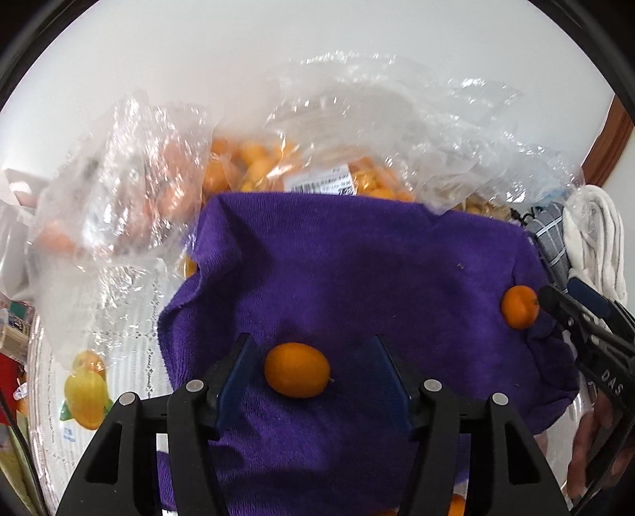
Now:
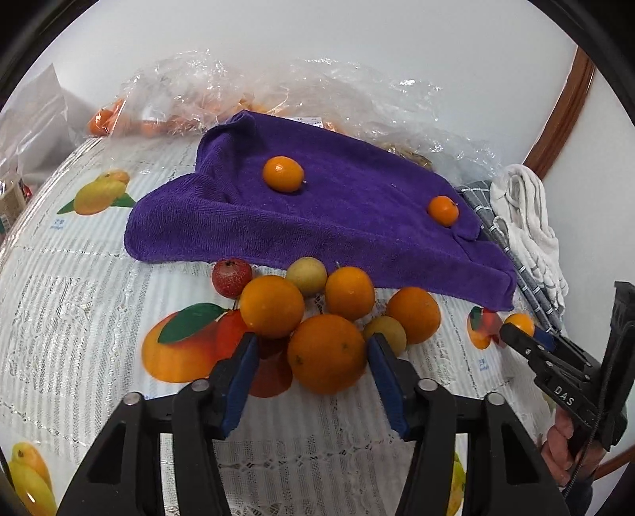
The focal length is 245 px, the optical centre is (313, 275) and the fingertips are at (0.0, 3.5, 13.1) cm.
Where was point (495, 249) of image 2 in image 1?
[567, 351]
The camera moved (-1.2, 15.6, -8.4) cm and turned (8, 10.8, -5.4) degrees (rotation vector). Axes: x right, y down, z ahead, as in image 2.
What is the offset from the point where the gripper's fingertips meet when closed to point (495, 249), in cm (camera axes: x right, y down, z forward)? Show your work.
Same point in image 1: (567, 351)
Lens distortion: too large to triangulate
Depth by eye ≈ 24.5 cm
Right of the camera ≈ 23.0 cm
Down from the camera ≈ -3.4 cm
From the fingertips = (right, down, depth) − fingertips = (23.0, -3.4, 24.5) − (0.0, 3.5, 13.1) = (23.0, -6.9, 11.4) cm
Between the fingers? no
